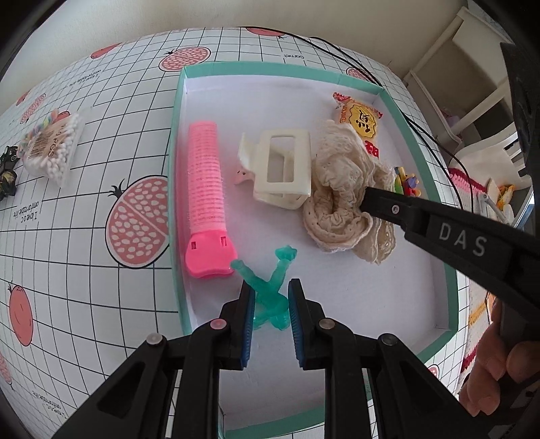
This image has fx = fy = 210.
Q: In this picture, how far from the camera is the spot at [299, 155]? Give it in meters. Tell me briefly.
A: 0.125m, roughly.
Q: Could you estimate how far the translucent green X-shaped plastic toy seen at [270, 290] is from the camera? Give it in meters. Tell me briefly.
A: About 0.120m.
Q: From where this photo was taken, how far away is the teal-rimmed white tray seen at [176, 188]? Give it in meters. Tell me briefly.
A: 0.114m or so.
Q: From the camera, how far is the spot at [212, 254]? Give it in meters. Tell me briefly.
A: 0.105m.
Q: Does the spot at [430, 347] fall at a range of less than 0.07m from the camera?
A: No.
